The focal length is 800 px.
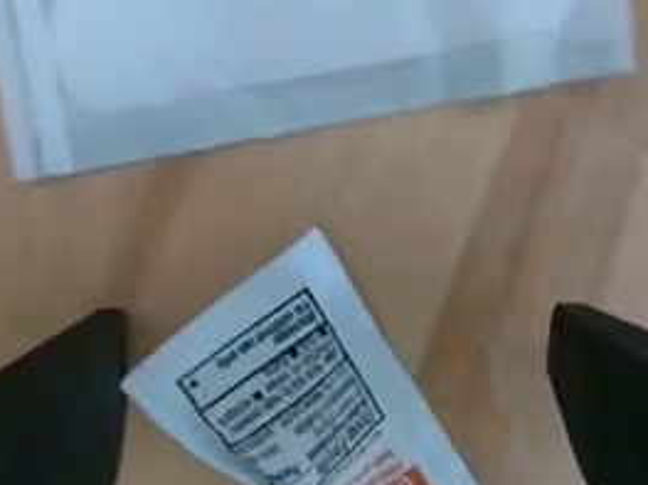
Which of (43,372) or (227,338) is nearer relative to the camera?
(43,372)

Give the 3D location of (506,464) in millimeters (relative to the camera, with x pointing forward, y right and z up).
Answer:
(121, 26, -32)

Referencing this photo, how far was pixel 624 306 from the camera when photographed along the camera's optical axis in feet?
0.400

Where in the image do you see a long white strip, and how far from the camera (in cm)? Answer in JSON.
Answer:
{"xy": [304, 3], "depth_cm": 10.6}

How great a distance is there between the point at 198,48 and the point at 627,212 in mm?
66

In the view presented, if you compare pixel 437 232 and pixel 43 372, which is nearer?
pixel 43 372

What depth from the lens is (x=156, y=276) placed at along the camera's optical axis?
0.352 ft

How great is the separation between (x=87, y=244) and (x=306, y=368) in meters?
0.035

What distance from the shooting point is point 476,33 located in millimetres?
111

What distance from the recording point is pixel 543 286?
119mm

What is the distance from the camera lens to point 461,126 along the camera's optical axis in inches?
4.45

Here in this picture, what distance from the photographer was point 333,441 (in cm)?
11.5

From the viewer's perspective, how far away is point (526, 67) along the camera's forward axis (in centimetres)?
11.3

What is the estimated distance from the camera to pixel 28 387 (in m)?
0.079

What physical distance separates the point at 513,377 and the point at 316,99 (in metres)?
0.050

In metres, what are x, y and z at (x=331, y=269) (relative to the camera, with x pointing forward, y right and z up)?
(0.111, 0.001, -0.004)

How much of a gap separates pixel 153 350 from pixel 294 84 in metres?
0.041
